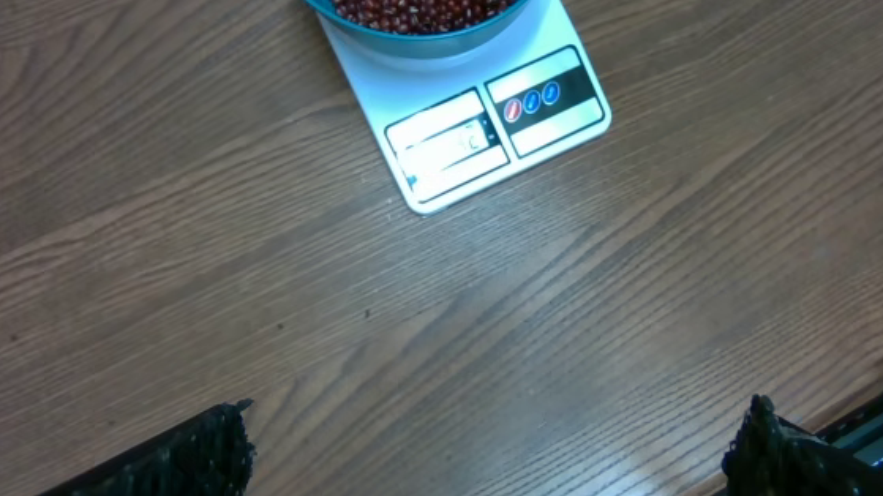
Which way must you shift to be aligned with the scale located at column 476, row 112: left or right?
Left.
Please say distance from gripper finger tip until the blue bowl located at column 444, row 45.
About 23.5 cm.
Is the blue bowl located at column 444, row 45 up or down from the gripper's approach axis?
Up.
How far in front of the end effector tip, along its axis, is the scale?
About 27.6 cm.
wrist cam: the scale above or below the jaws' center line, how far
0.7 cm up.
